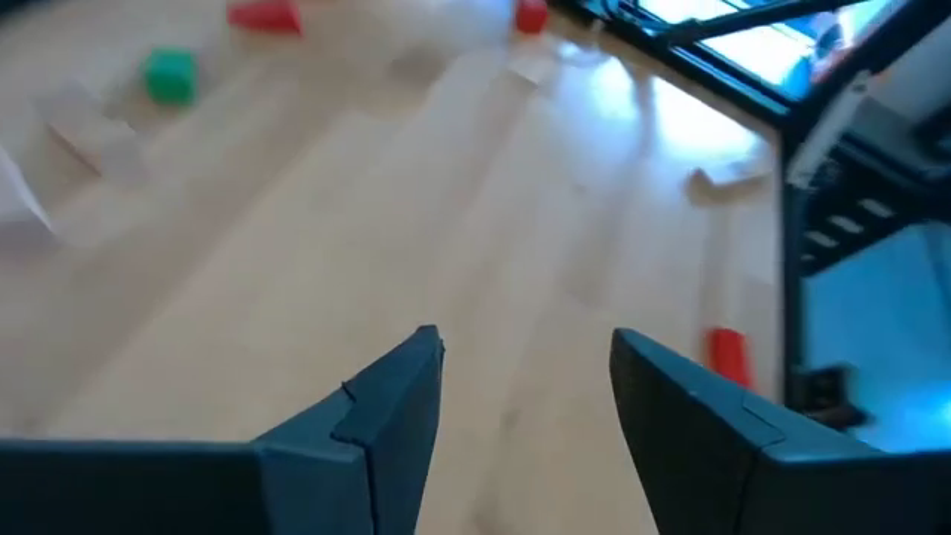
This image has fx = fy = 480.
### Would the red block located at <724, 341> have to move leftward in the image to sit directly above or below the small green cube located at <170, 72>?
Yes

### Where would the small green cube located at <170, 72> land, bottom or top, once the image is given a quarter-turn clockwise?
Top

